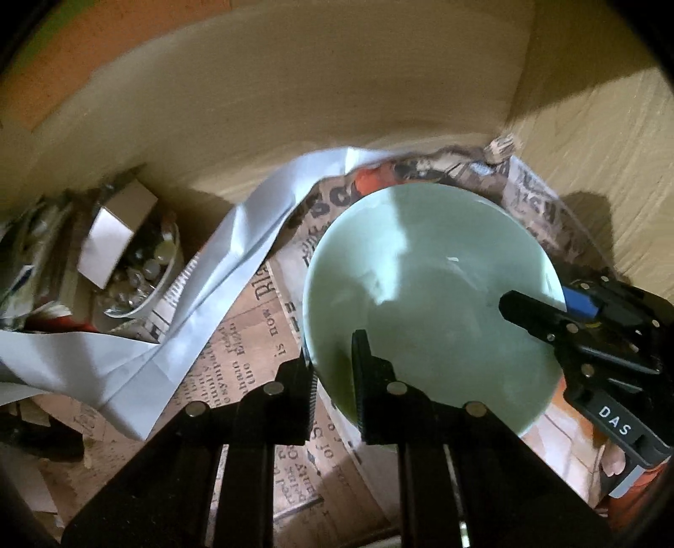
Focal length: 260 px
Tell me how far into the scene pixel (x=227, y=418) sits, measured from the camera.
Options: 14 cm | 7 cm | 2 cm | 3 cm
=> 7 cm
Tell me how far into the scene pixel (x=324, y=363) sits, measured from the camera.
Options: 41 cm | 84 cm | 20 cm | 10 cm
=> 10 cm
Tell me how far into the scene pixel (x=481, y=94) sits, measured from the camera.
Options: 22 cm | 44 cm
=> 22 cm
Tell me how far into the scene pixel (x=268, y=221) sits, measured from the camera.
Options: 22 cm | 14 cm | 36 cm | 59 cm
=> 22 cm
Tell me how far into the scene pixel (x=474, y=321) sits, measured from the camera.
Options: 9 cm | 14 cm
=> 14 cm
